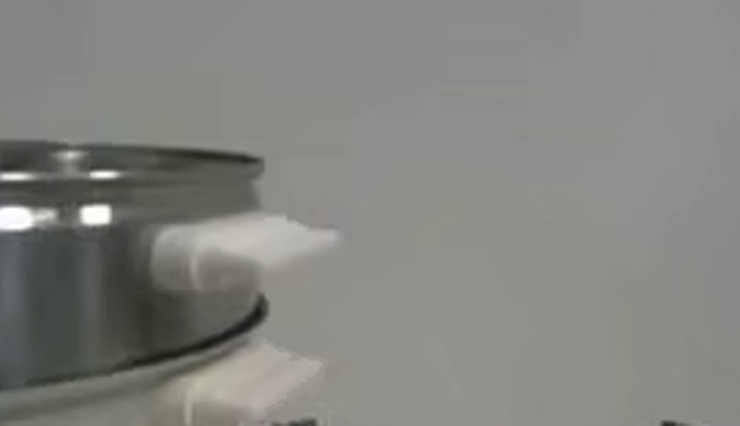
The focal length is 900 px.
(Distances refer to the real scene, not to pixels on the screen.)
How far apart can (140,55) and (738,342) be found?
19.52 inches

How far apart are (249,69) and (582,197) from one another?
10.44 inches

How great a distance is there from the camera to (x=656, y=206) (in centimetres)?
62.0

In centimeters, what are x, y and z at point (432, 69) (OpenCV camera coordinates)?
(4.7, -10.4, 64.9)

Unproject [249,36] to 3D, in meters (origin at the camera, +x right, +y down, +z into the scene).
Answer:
(-0.088, -0.131, 0.680)

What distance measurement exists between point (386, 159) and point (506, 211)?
0.096 meters

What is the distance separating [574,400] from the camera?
0.657 m

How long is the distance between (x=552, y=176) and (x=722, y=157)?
0.389 feet

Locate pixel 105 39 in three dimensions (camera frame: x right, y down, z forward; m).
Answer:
(-0.201, -0.133, 0.709)

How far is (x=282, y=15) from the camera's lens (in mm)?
672

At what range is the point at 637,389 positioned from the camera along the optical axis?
2.114 feet

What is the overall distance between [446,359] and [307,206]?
6.15 inches

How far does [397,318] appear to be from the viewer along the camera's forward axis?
67.8 cm

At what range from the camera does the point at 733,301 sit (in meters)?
0.622

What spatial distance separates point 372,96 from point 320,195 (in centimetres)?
8.3

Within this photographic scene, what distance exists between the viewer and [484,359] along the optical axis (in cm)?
66.7

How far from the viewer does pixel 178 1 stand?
2.266 ft

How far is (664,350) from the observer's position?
63.6 cm
